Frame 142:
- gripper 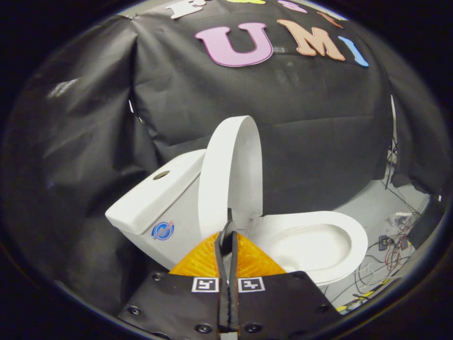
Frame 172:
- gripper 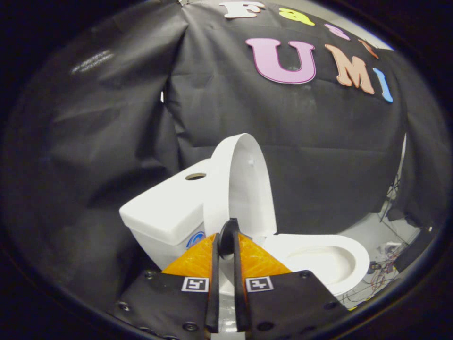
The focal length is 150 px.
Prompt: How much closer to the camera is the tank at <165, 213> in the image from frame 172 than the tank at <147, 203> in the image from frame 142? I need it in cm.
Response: 4.2 centimetres.

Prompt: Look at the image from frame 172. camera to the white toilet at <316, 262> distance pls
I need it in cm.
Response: 37.8 centimetres.

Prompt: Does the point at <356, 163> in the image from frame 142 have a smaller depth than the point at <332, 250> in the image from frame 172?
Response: No.

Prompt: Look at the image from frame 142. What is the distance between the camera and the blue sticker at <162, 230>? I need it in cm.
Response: 23.4 centimetres.

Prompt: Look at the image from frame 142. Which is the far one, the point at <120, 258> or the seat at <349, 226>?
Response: The seat at <349, 226>.

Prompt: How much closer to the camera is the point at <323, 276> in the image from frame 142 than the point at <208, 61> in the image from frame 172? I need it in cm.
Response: 25.5 centimetres.

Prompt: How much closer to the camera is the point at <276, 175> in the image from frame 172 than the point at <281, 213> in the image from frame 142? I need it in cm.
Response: 15.0 centimetres.

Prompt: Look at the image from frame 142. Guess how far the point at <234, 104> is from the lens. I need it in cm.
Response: 55.3 centimetres.

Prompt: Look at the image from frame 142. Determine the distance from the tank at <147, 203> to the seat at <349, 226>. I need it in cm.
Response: 52.3 centimetres.

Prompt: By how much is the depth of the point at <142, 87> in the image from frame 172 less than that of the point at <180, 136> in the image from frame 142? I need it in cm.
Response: 25.2 centimetres.

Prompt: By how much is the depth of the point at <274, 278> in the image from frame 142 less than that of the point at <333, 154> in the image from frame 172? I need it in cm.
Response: 51.7 centimetres.

